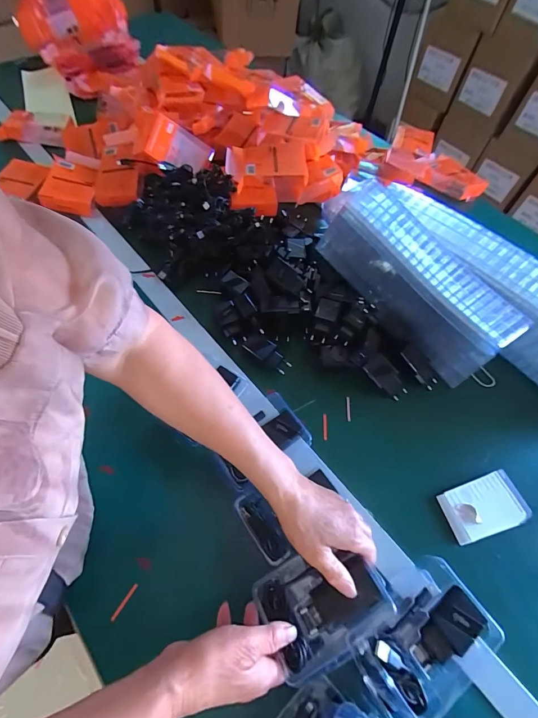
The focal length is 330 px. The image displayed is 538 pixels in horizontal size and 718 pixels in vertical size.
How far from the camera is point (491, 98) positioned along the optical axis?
180.6 cm

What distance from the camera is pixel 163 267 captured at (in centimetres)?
60.8

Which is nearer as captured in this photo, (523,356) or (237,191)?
(523,356)

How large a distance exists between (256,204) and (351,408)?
43.5cm

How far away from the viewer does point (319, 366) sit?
1.759 feet

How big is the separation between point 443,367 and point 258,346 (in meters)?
0.305

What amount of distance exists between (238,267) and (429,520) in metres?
0.502

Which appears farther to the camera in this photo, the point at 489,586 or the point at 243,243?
the point at 243,243

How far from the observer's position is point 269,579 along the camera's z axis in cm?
35.4

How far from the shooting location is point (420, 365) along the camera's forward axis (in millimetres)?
554

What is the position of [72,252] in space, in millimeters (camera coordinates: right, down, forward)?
(-136, -74, 232)

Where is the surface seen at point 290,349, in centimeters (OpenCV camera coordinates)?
(3.5, -1.6, 55.0)

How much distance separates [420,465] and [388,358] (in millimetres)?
165

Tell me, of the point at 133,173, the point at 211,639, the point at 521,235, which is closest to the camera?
the point at 211,639

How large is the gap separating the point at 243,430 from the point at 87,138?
2.523 feet

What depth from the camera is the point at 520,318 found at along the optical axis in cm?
47.7

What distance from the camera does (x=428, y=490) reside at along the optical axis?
1.547 feet

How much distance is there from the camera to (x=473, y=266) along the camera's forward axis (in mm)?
521

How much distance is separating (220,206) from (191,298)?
0.200 metres

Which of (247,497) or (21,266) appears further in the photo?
(247,497)

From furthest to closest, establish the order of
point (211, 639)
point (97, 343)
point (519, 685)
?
point (519, 685), point (211, 639), point (97, 343)

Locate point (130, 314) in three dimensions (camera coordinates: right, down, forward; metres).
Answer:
(-0.112, -0.036, 0.271)

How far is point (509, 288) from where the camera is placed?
19.78 inches
